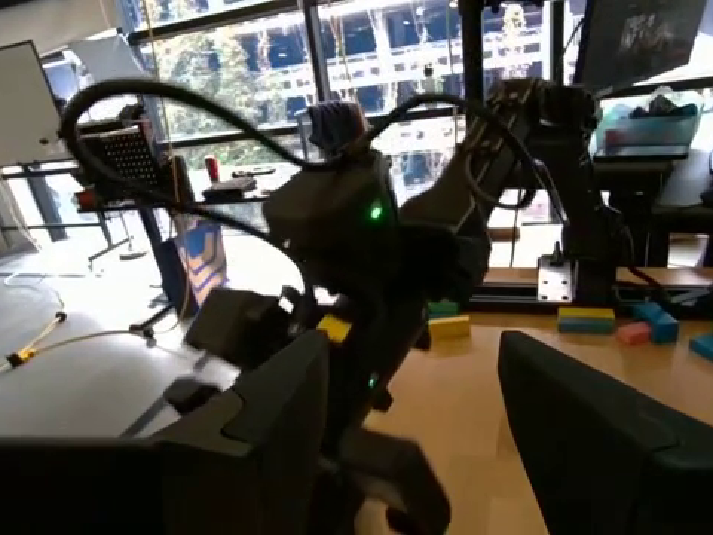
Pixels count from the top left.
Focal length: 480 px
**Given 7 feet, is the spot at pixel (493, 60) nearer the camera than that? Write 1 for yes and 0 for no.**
0

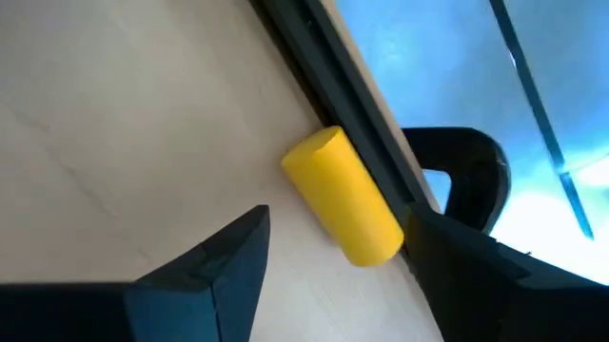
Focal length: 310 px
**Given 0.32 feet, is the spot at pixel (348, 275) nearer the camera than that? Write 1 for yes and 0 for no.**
0

